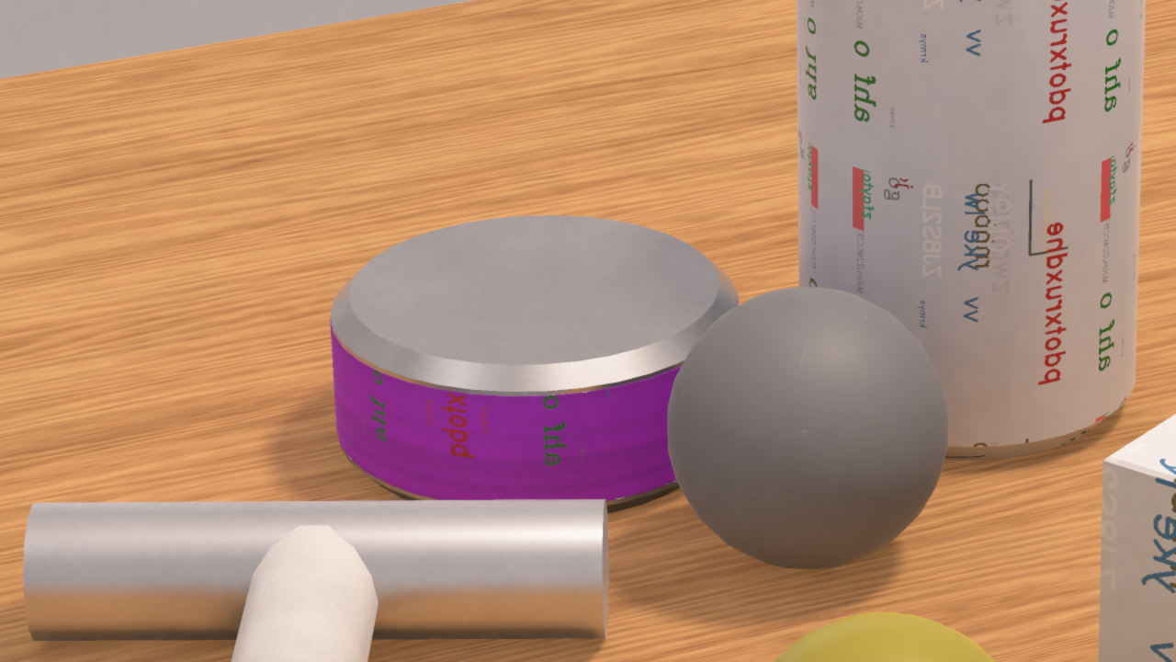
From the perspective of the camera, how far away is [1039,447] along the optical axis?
884 mm

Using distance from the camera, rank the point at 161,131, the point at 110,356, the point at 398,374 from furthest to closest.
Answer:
the point at 161,131 > the point at 110,356 > the point at 398,374

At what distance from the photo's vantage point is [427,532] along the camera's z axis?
808 millimetres

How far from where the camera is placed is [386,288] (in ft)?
2.913

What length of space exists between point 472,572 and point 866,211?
121mm

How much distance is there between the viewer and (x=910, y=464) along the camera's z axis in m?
0.819

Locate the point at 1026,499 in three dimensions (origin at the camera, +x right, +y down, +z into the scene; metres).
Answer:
(0.089, 0.034, 0.868)

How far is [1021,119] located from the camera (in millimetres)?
849

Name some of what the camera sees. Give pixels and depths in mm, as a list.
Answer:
- can (520, 359): 854 mm

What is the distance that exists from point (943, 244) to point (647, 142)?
0.202 metres

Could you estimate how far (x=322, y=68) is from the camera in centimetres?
110.5

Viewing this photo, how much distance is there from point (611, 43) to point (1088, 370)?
269 millimetres

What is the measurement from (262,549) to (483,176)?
9.54 inches

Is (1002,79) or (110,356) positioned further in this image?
(110,356)

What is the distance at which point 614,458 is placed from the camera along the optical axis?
0.858 m

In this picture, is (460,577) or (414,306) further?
(414,306)

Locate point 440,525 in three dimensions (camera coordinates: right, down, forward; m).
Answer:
(-0.028, 0.037, 0.809)

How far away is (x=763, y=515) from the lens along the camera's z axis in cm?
81.8
